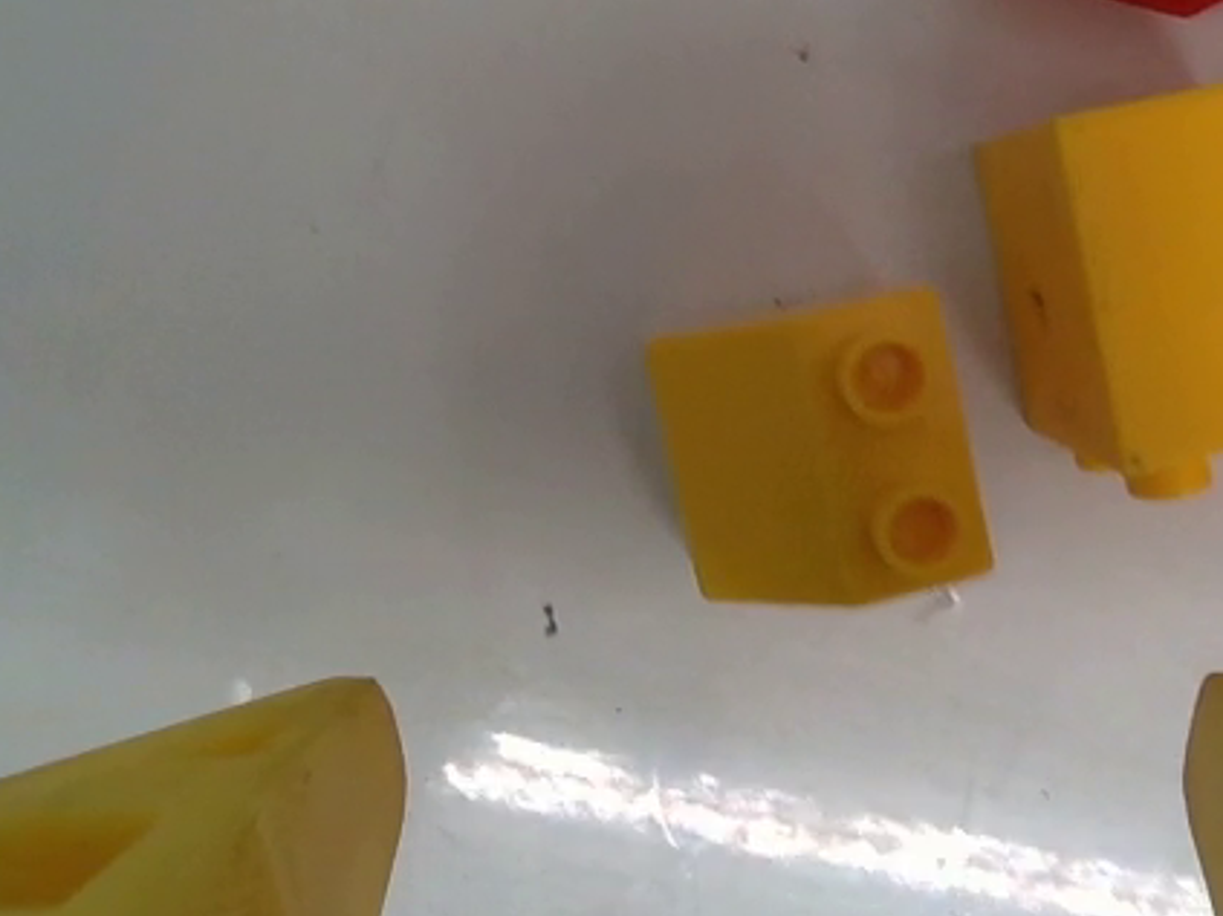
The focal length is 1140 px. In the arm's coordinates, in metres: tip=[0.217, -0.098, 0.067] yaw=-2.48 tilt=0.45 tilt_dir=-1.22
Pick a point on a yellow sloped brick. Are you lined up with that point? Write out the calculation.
Yellow sloped brick: at (816, 446)
Spot straight below the gripper: (748, 618)
Gap right in the image ≈ 0.006 m
Gap up in the image ≈ 0.021 m
Image right, in the arm's axes = (cos(yaw), sin(yaw)) = (cos(-2.48), sin(-2.48)) = (-0.789, -0.614)
Image up, in the arm's axes = (-sin(yaw), cos(yaw)) = (0.614, -0.789)
Move = gap right * image right + gap up * image up = 0.006 * (-0.789, -0.614) + 0.021 * (0.614, -0.789) = (0.008, -0.020) m
New position = tip + move = (0.217, -0.098) + (0.008, -0.020) = (0.225, -0.118) m
Length of the move = sqrt(0.008^2 + (-0.020)^2) = 0.022 m
Lined up (within 0.02 m)? 0.022 >= 0.02, so no
